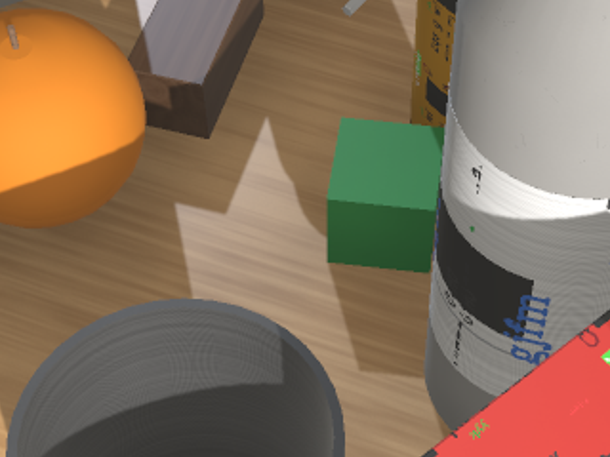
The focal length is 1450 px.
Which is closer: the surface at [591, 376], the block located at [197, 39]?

The surface at [591, 376]

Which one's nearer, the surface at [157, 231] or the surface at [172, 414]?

The surface at [172, 414]

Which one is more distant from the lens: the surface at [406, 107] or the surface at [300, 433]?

The surface at [406, 107]

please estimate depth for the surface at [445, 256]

44.6 cm

